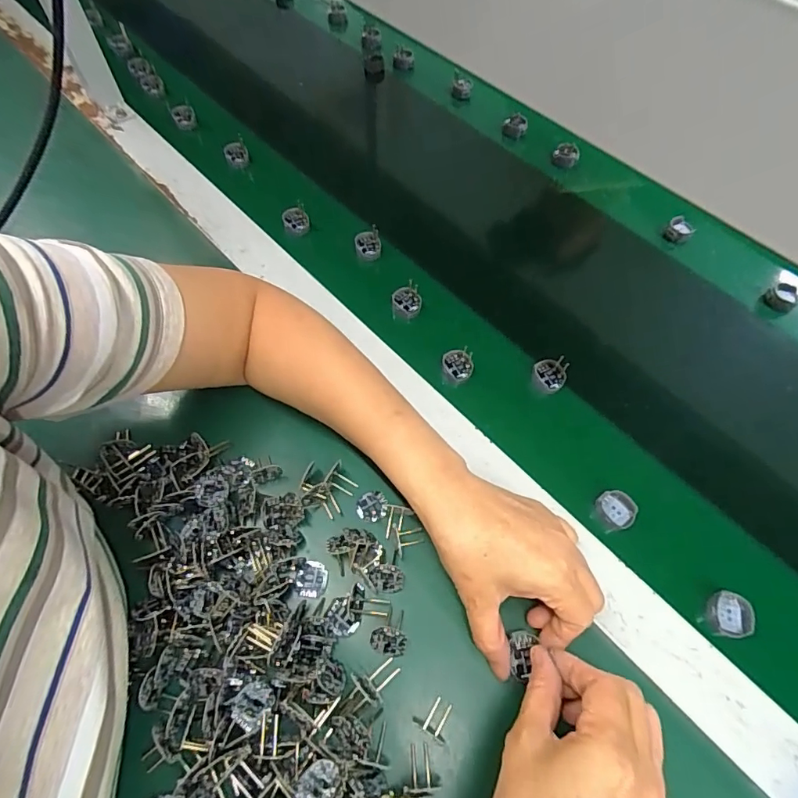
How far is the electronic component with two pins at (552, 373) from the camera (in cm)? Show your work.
Edge pixels: (550, 358), (550, 394)
Physical span ≈ 3.2 cm
Span in the image = 394 - 358 = 36 px
Focal length ≈ 480 px
Distance = focal length * physical span / span in the image = 480 * 3.2 / 36 = 42.7 cm
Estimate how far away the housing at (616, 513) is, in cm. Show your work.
Edge pixels: (593, 509), (638, 509)
Physical span ≈ 3.6 cm
Span in the image = 638 - 593 = 45 px
Distance = focal length * physical span / span in the image = 480 * 3.6 / 45 = 38.4 cm
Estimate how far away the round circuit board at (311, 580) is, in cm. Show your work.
Edge pixels: (311, 560), (311, 600)
Physical span ≈ 2.8 cm
Span in the image = 600 - 560 = 40 px
Distance = focal length * physical span / span in the image = 480 * 2.8 / 40 = 33.6 cm
